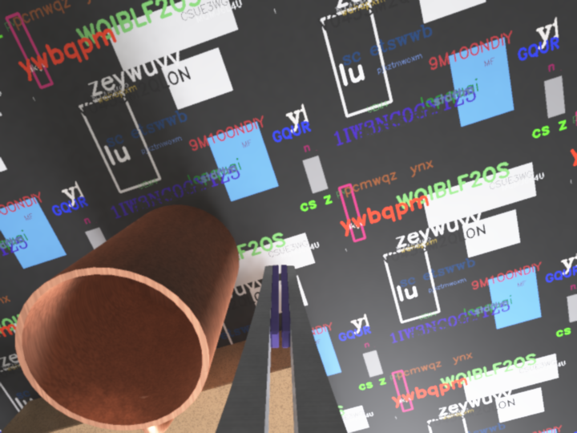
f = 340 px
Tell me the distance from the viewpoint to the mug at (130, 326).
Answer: about 22.0 cm
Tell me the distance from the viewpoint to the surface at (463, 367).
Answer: about 27.9 cm
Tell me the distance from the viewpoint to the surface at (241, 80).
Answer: about 21.6 cm
